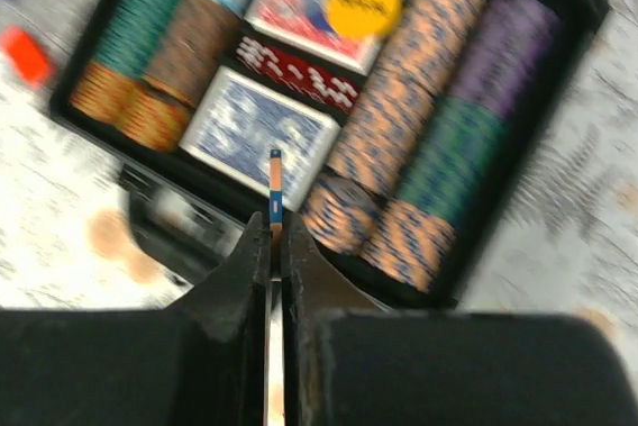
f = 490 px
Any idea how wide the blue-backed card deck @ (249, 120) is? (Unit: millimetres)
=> 64 mm.
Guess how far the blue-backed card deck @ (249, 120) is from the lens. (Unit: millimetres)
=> 335 mm.
